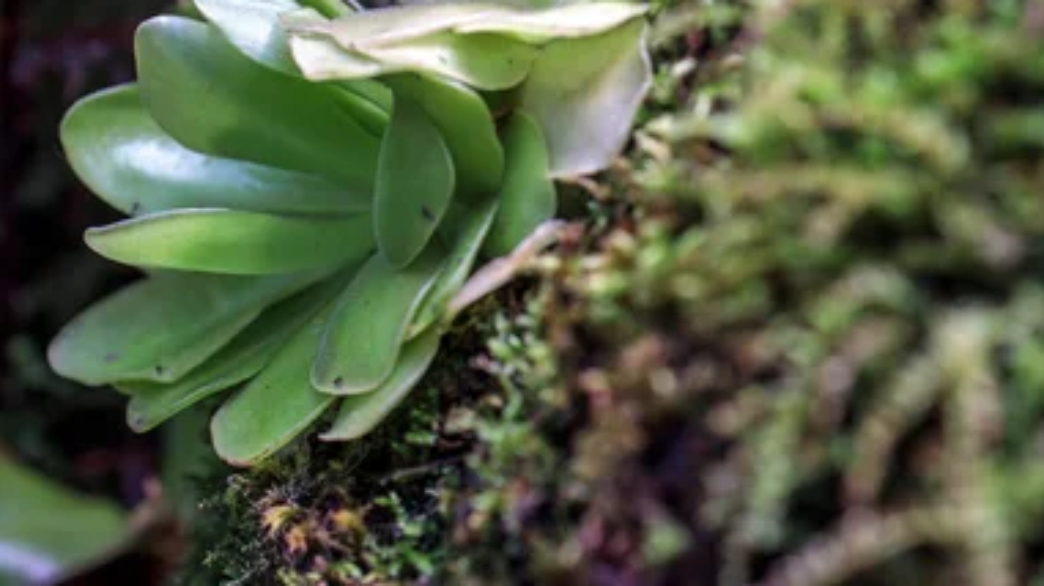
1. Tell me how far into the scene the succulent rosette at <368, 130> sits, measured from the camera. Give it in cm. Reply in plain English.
The succulent rosette at <368, 130> is at a depth of 28.7 centimetres.
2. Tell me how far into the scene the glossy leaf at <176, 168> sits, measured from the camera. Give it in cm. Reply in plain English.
The glossy leaf at <176, 168> is at a depth of 29.7 centimetres.
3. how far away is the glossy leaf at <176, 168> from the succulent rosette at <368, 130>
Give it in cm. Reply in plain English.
The succulent rosette at <368, 130> and the glossy leaf at <176, 168> are 3.3 centimetres apart.
